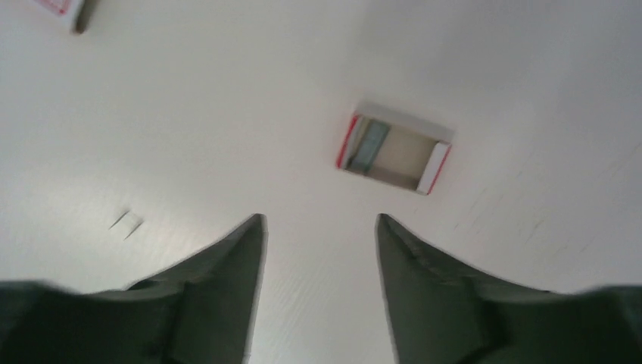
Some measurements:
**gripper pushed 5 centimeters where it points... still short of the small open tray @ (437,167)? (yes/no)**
yes

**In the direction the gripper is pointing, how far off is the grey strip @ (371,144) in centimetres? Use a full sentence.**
Along the gripper's pointing direction, the grey strip @ (371,144) lies ahead of the fingertips by 7.4 centimeters.

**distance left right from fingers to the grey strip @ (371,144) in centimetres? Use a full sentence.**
Seen from the wrist camera, the grey strip @ (371,144) is offset from the fingertips by 3.4 centimeters to the right.

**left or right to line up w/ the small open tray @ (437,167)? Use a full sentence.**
Compared with the jaws, the small open tray @ (437,167) is off to the right.

